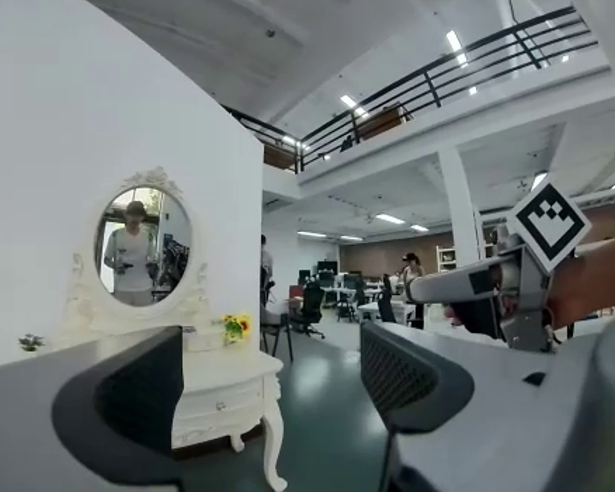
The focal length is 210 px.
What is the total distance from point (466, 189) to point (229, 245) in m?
2.302

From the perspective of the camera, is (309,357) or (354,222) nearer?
(309,357)

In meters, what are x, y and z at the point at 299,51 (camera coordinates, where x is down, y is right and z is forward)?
(-4.266, -0.047, 3.555)

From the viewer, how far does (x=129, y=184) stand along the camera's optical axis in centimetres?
74.6

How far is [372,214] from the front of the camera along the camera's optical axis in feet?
16.914

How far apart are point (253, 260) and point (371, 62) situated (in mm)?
4936

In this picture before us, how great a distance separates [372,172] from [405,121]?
97.7cm

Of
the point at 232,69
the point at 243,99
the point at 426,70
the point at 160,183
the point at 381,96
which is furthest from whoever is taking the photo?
the point at 243,99

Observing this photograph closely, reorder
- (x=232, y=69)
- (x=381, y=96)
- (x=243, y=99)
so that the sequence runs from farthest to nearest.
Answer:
(x=243, y=99), (x=232, y=69), (x=381, y=96)

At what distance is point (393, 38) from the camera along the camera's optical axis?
2.962 metres

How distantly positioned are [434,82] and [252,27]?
3640mm

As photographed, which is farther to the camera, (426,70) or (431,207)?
(431,207)

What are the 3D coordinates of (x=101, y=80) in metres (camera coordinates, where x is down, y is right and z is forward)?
(-0.861, -1.076, 0.602)

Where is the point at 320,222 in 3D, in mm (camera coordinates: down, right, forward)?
(-609, 358, 5584)

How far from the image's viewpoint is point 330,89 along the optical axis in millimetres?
4282

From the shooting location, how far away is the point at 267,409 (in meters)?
0.763

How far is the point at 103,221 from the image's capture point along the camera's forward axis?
67.2 cm

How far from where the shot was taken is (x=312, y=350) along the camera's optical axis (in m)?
3.120

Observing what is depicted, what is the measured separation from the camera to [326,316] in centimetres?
573.3

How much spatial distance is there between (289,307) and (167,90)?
4370mm

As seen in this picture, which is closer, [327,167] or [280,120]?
[327,167]

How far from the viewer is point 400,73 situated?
3750mm

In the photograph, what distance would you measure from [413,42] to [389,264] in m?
5.441
